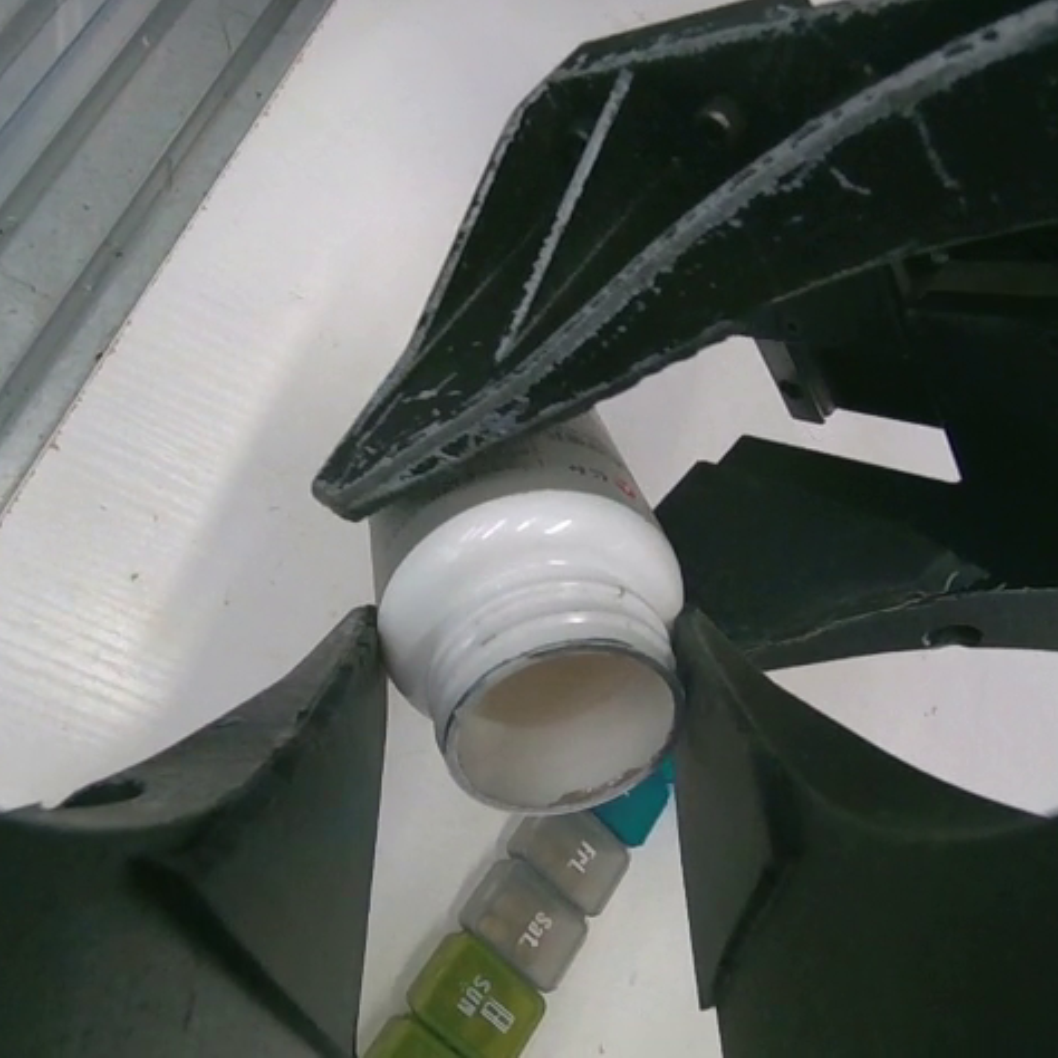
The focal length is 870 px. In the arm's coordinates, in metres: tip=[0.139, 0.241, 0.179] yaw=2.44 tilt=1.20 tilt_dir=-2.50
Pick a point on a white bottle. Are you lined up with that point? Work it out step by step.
White bottle: pixel (530, 576)
Spot straight below the gripper: (532, 631)
Gap right in the image ≈ -0.014 m
Gap up in the image ≈ 0.004 m
Image right, in the arm's axes = (cos(yaw), sin(yaw)) = (cos(2.44), sin(2.44)) = (-0.764, 0.645)
Image up, in the arm's axes = (-sin(yaw), cos(yaw)) = (-0.645, -0.764)
Move = gap right × image right + gap up × image up = -0.014 × (-0.764, 0.645) + 0.004 × (-0.645, -0.764) = (0.008, -0.012) m
Goal = tip + move = (0.139, 0.241) + (0.008, -0.012) = (0.147, 0.229) m
Length of the move = √(0.008² + (-0.012)²) = 0.014 m
Lined up (within 0.02 m)? 0.014 < 0.02, so yes
